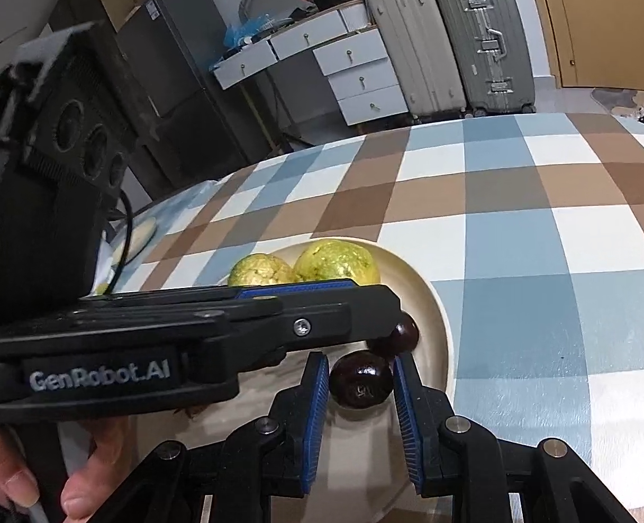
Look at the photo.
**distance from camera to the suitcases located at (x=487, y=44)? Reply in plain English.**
In camera coordinates, the suitcases located at (x=487, y=44) has a depth of 41.7 in.

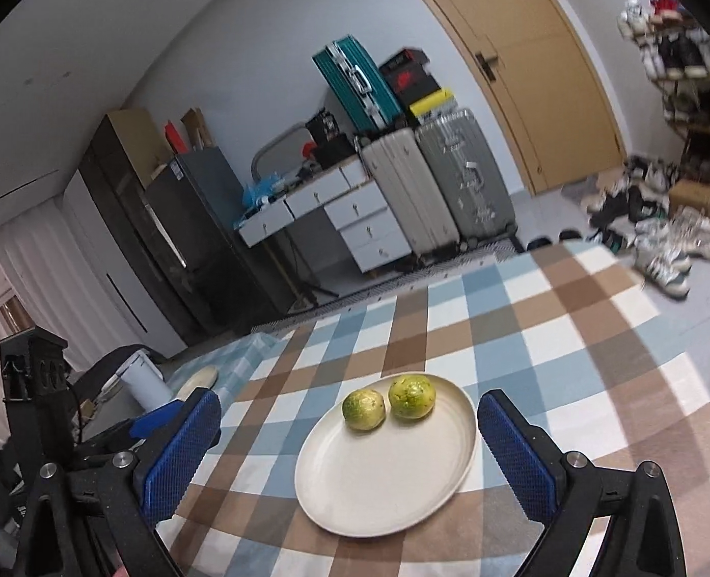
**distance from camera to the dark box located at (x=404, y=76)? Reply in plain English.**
In camera coordinates, the dark box located at (x=404, y=76) has a depth of 58.3 in.

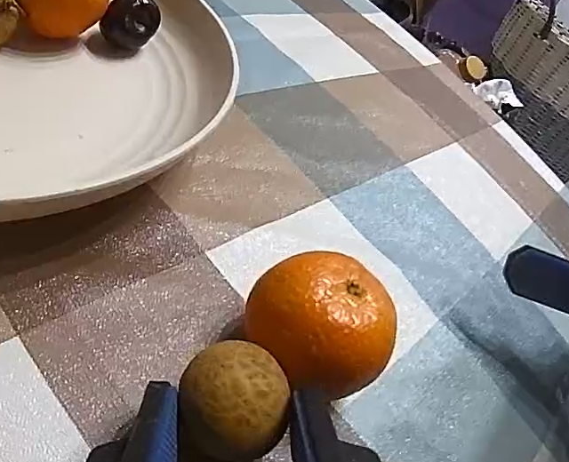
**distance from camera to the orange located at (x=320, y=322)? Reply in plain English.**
In camera coordinates, the orange located at (x=320, y=322) has a depth of 5.2 in.

